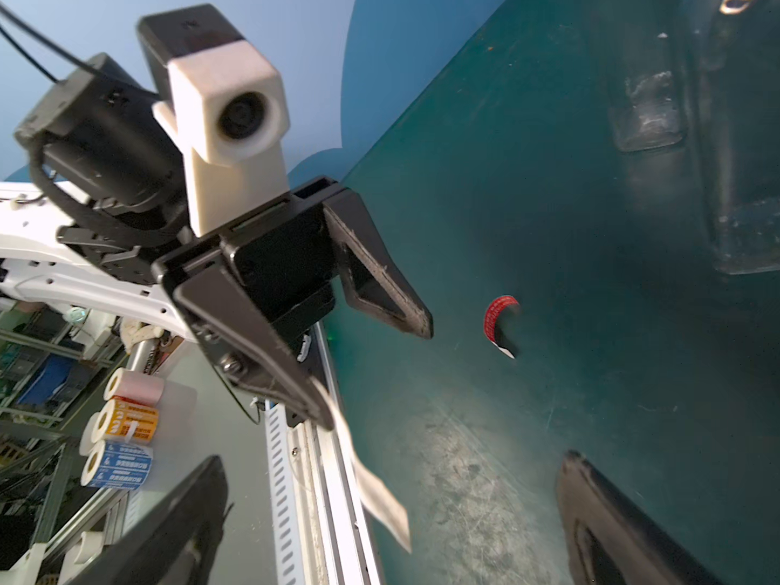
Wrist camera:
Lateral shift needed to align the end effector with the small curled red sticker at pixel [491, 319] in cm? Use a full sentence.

Taken left-right from the claw, the small curled red sticker at pixel [491, 319] is located 10.7 cm right.

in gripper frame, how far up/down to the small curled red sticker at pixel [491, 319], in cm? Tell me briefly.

The gripper should go 11.6 cm down.

